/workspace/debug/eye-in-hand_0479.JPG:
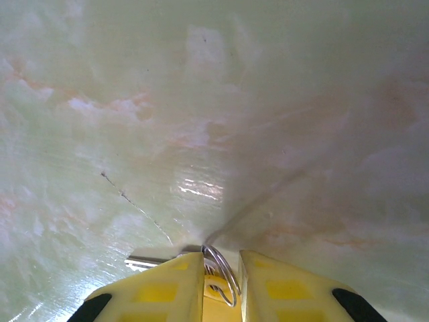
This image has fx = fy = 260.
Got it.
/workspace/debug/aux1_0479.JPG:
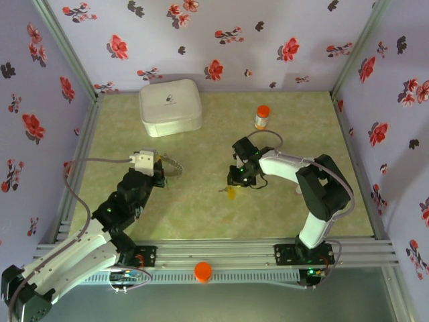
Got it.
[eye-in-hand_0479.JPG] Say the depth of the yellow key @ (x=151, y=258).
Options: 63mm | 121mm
121mm
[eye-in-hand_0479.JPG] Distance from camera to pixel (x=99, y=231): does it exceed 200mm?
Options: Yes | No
No
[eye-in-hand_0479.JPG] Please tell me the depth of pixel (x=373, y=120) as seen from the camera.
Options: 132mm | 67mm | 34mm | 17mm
67mm
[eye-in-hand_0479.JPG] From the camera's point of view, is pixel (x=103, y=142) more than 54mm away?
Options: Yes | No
Yes
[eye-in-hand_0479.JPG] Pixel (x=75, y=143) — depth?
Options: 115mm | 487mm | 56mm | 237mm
115mm
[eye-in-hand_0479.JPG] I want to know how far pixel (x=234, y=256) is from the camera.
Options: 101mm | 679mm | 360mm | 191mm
101mm
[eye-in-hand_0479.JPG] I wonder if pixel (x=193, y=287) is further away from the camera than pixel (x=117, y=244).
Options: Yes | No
No
